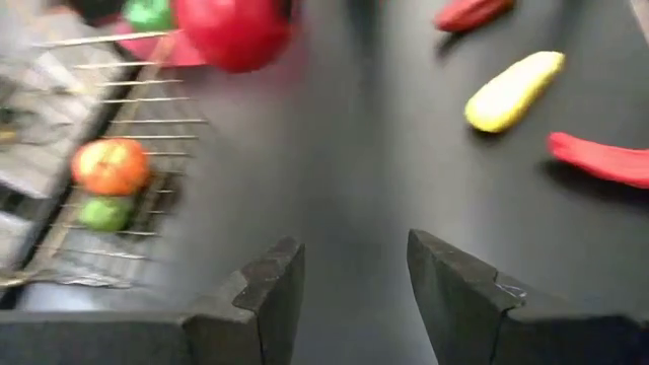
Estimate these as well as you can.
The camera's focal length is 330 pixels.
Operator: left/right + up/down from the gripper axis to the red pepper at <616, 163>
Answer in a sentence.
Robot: You'd move 23.1 cm to the right and 2.0 cm down.
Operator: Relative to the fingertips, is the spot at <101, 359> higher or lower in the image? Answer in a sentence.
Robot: The spot at <101, 359> is lower in the image.
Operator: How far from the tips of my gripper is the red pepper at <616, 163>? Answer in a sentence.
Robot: The gap is 28.5 cm.
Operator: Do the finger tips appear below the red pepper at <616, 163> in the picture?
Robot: Yes.
